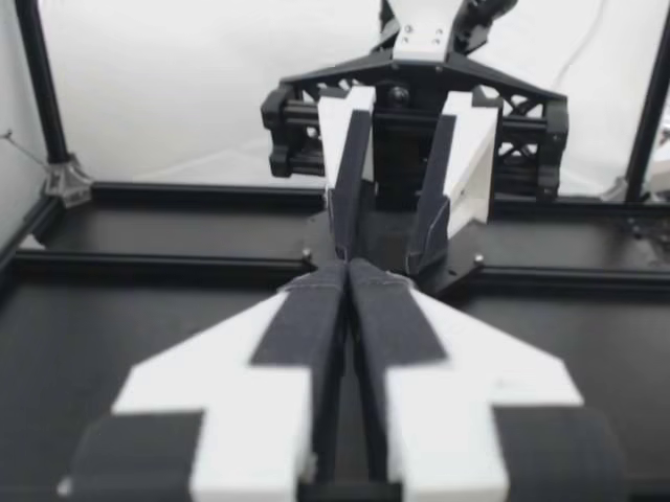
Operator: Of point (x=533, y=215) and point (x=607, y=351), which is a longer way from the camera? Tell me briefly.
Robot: When point (x=533, y=215) and point (x=607, y=351) are compared by camera distance, the farther is point (x=533, y=215).
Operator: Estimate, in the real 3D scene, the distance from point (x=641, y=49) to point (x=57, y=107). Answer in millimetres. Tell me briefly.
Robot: The real-world distance between point (x=641, y=49) and point (x=57, y=107) is approximately 654 mm.
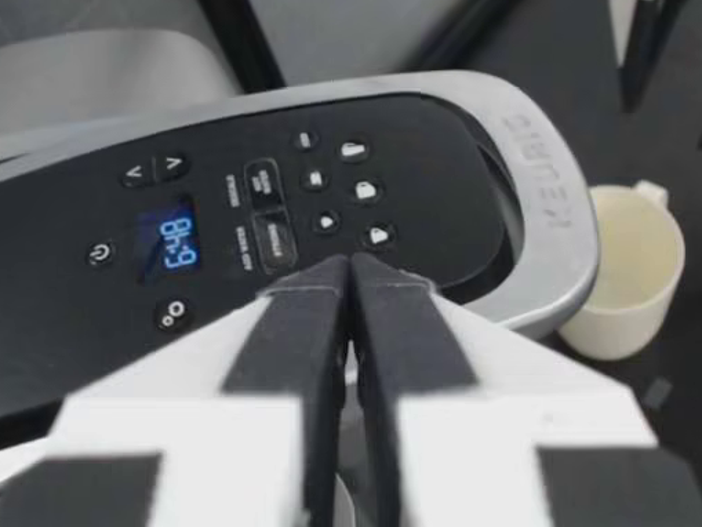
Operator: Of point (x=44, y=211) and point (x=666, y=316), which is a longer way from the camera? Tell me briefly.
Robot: When point (x=44, y=211) and point (x=666, y=316) are compared by camera distance, the farther is point (x=666, y=316).
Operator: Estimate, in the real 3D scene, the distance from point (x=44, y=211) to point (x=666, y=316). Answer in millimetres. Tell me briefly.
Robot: The real-world distance between point (x=44, y=211) and point (x=666, y=316) is approximately 374 mm.
